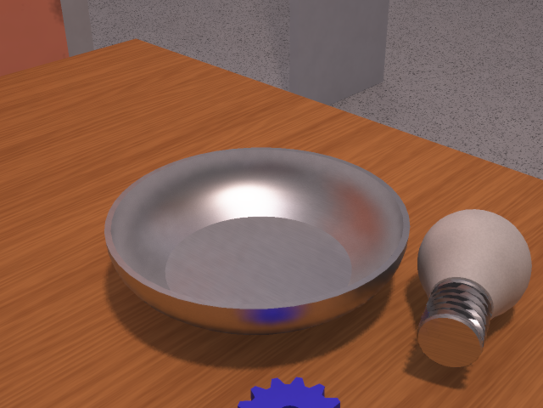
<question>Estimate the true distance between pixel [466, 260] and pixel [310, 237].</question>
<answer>Roughly 95 mm.</answer>
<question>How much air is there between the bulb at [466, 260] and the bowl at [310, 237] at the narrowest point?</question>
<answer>Roughly 6 mm.</answer>
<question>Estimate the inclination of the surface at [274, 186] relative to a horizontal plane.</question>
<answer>Roughly 46 deg.</answer>
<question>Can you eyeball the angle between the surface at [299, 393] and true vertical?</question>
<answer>Roughly 90 deg.</answer>
